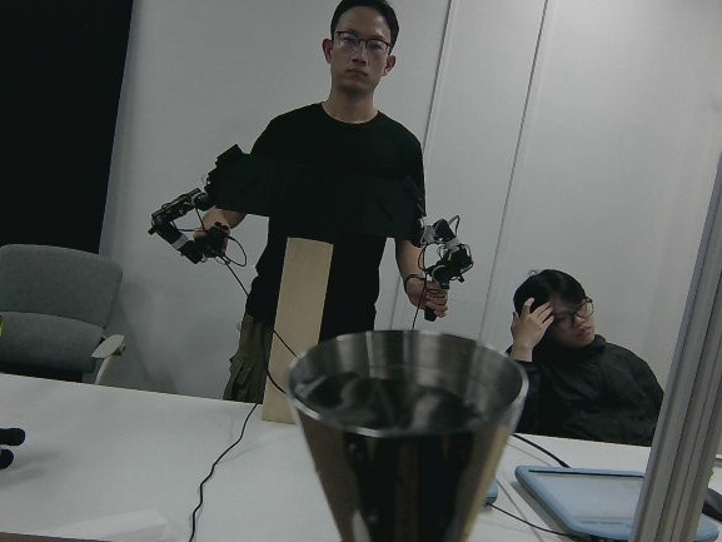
depth of point (646, 200): 2.74 metres
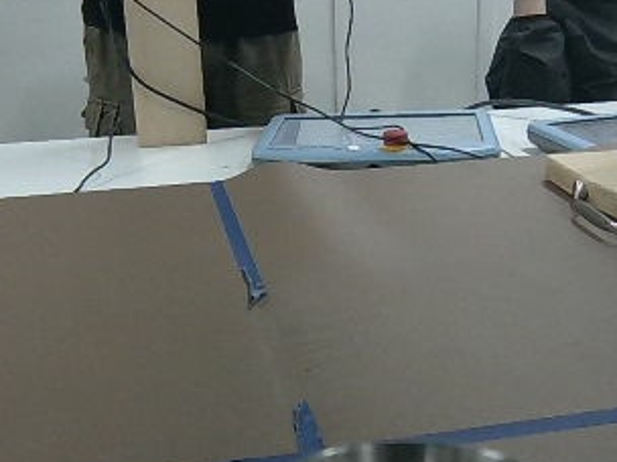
depth of point (277, 446): 0.36 metres
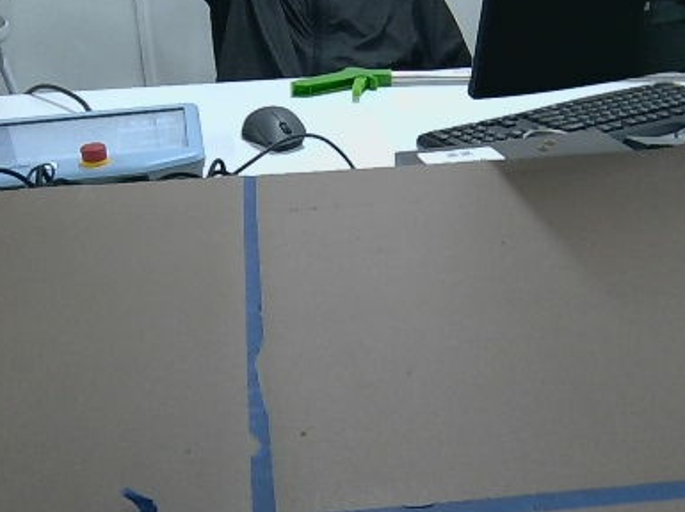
depth of point (189, 123): 1.05 metres
